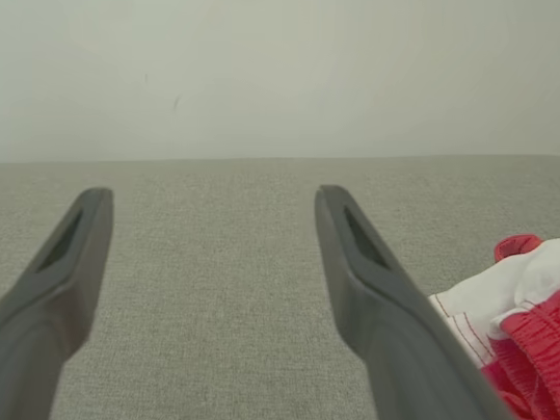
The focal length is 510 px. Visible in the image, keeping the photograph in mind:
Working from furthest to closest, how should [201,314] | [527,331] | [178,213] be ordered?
[178,213] → [201,314] → [527,331]

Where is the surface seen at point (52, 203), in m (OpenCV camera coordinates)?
(-0.178, -0.004, 0.384)

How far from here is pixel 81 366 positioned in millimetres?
254

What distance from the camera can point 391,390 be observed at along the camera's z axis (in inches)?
2.96

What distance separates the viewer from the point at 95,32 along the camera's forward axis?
529 millimetres

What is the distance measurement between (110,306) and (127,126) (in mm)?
352

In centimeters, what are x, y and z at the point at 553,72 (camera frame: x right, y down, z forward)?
(30.3, -15.4, 57.5)

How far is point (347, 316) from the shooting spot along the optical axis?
0.293 feet

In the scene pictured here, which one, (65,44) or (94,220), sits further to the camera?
(65,44)

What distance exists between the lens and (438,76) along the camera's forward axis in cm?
57.4

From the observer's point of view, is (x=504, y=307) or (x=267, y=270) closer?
(x=504, y=307)

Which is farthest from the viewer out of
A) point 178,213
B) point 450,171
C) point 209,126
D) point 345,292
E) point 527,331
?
point 209,126

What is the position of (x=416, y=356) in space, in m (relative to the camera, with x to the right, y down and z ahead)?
(0.018, 0.020, 0.074)

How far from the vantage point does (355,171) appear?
45.0 cm

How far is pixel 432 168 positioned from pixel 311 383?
0.873ft

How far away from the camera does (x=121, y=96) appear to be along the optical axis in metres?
0.571

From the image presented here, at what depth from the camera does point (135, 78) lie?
561 mm

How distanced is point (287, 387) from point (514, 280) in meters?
0.118

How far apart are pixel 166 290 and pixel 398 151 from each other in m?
0.401

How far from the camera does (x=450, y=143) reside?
24.33 inches

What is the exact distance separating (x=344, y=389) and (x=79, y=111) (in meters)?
0.467

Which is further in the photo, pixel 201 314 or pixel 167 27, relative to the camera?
pixel 167 27

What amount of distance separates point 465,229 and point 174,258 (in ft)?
0.660
